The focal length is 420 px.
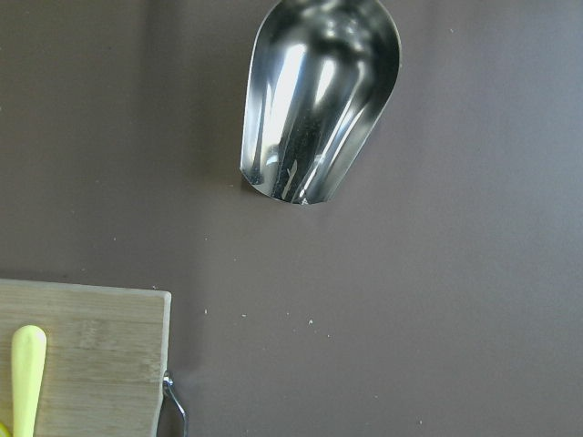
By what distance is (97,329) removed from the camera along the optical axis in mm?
301

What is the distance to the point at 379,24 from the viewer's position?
0.274 meters

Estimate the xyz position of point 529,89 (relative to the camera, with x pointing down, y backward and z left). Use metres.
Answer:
(-0.098, -0.323, -0.182)

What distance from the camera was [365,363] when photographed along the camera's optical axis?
0.330 metres

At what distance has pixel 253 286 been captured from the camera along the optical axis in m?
0.321

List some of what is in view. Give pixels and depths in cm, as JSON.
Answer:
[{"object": "metal scoop", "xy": [319, 101], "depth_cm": 29.6}]

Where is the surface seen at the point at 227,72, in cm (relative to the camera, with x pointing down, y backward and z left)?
(-10.7, -31.0, 4.8)

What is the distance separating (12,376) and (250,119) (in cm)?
24.5

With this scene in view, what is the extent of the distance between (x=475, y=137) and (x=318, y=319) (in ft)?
0.606

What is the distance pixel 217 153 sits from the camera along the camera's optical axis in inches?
12.34

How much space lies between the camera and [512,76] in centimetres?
32.2

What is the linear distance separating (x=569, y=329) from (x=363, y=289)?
0.172 meters

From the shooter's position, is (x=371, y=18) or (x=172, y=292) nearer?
(x=371, y=18)

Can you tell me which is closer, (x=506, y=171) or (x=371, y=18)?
(x=371, y=18)

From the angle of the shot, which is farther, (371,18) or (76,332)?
(76,332)

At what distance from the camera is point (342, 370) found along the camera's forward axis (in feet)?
1.079

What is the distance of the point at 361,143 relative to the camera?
11.80 inches

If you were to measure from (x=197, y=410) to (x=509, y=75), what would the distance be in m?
0.351
